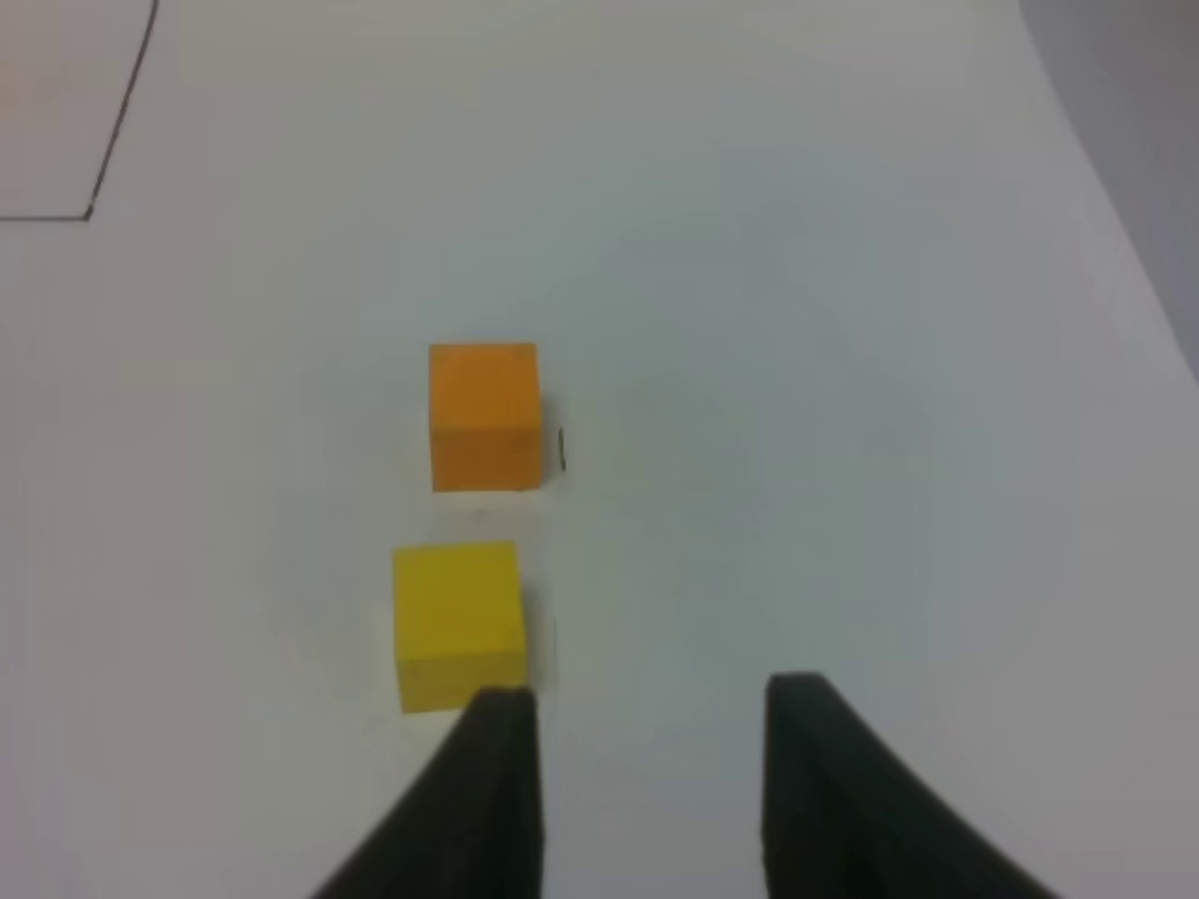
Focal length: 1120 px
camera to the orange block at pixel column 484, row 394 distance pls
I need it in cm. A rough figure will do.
Around 40 cm
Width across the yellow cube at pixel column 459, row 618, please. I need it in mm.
Around 38 mm
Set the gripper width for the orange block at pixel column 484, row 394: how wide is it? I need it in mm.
Around 38 mm
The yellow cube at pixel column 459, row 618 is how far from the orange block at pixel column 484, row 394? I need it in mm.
Around 88 mm
